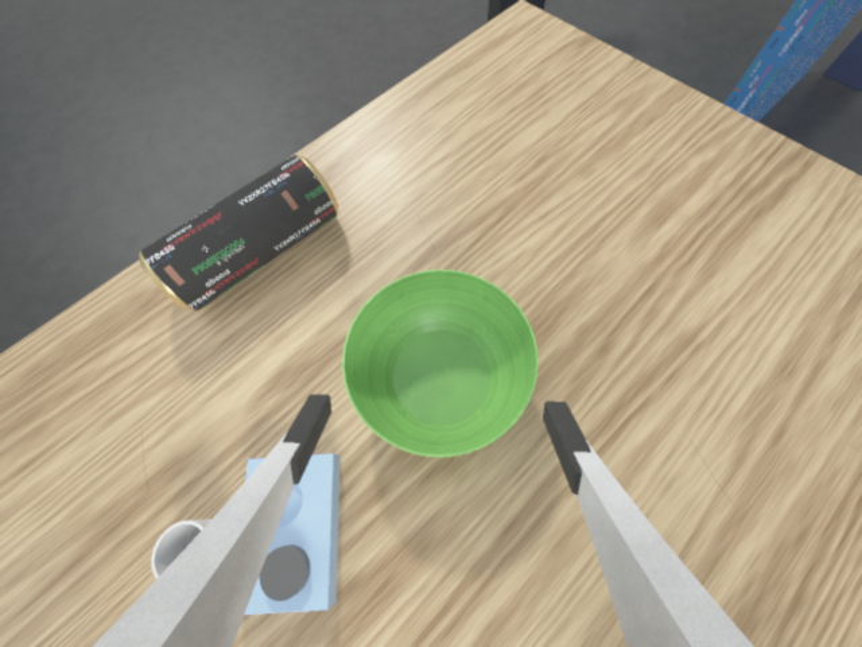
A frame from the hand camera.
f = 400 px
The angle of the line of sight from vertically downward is 23 degrees.
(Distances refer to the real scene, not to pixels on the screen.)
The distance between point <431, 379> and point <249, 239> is 15.8cm.
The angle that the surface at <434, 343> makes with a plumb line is 90 degrees.
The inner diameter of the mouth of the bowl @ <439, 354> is 10.9cm.
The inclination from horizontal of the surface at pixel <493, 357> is 42 degrees.
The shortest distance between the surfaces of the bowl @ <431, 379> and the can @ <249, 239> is 9.3cm.
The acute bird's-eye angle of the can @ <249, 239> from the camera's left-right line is 40 degrees.
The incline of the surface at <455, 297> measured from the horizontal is 65 degrees.
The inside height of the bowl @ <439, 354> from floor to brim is 4.5cm.
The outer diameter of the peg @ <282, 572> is 2.5cm.
